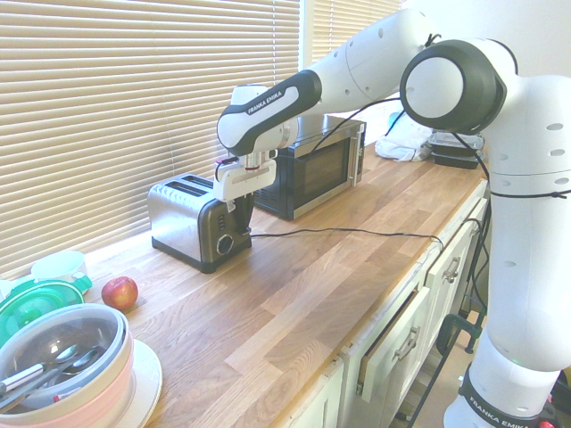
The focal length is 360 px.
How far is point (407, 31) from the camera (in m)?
0.489
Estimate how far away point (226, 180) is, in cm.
81.2
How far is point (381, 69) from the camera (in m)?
0.524
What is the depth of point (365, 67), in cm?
53.3
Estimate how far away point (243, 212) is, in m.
0.920
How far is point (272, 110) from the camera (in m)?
0.623
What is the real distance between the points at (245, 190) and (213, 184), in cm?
8.6
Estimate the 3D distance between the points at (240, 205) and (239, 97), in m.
0.265
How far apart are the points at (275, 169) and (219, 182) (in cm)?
18.5
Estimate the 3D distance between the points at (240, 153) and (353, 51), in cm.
28.2
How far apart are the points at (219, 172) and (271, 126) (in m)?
0.218
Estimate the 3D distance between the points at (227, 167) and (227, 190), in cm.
5.3
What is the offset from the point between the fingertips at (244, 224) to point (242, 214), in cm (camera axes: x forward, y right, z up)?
-2.3, -0.4, 2.6
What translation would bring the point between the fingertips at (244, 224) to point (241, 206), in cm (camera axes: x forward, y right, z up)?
-3.6, -0.5, 4.6
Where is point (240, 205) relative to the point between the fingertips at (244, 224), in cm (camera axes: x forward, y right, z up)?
-3.6, -0.7, 4.8
